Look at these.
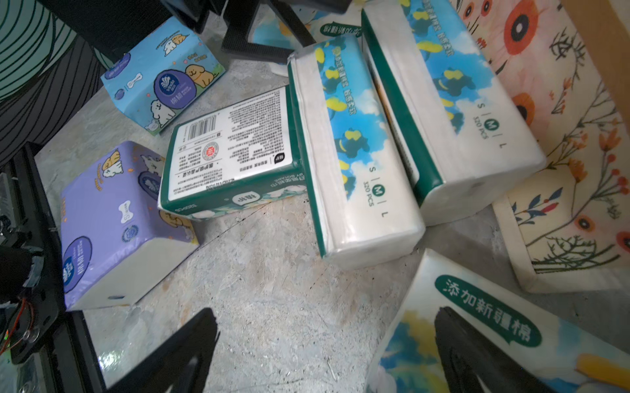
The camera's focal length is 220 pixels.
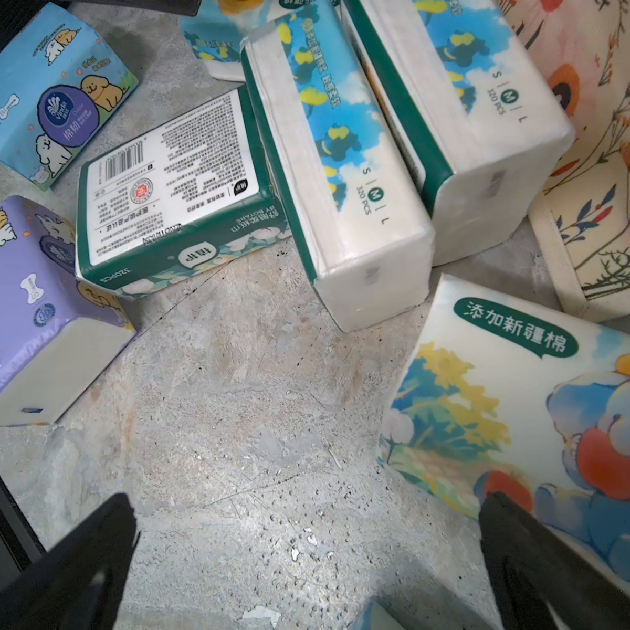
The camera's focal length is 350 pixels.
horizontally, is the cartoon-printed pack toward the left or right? Left.
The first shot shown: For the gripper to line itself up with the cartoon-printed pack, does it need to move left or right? Left.
